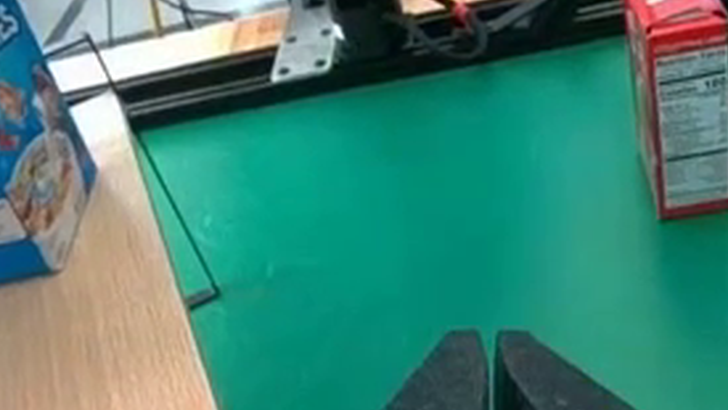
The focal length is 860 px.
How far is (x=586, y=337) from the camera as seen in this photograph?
0.428 meters

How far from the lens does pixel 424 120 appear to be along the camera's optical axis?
2.042 feet

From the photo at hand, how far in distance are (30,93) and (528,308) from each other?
264 millimetres

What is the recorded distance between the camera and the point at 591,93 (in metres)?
0.595

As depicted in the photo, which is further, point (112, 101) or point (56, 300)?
point (112, 101)

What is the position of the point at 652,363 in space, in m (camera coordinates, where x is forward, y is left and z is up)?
(0.404, -0.139, -0.076)

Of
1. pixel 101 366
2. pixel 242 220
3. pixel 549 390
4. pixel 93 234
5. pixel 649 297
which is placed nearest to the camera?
pixel 549 390

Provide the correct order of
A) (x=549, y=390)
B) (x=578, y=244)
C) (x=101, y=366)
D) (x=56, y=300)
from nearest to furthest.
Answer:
(x=549, y=390)
(x=101, y=366)
(x=56, y=300)
(x=578, y=244)

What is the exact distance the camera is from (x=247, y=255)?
55.2 centimetres

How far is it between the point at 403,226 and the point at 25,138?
26.0 cm

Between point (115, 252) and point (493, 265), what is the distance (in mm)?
228

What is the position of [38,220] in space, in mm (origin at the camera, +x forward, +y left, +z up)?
(329, 122, -6)

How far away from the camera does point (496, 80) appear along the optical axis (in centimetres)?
63.9

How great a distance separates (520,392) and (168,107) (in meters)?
0.657

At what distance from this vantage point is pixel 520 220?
509 mm

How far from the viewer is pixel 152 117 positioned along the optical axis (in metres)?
0.715

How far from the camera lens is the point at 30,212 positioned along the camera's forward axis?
1.062ft

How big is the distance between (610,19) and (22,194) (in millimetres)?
468

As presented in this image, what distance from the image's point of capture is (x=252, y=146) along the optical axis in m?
0.653

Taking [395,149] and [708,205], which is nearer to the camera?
[708,205]

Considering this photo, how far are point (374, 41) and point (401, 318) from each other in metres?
0.279

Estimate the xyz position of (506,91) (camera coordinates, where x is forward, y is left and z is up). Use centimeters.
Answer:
(62.2, -10.5, 8.3)
